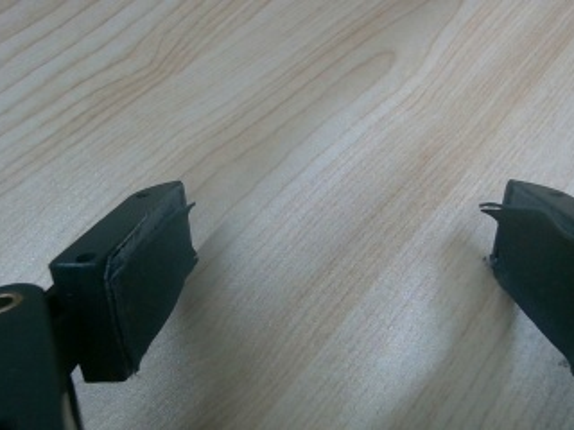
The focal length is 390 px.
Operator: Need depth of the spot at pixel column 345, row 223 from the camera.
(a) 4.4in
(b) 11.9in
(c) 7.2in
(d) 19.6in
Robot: (a)
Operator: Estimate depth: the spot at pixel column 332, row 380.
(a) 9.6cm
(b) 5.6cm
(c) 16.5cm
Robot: (a)
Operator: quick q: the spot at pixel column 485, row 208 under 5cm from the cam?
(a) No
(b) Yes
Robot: (a)
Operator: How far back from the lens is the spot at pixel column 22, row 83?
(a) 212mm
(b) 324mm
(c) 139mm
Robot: (c)
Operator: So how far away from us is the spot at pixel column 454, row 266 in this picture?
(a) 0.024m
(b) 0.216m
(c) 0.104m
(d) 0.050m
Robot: (c)
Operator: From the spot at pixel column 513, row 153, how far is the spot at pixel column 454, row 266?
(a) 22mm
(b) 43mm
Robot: (b)
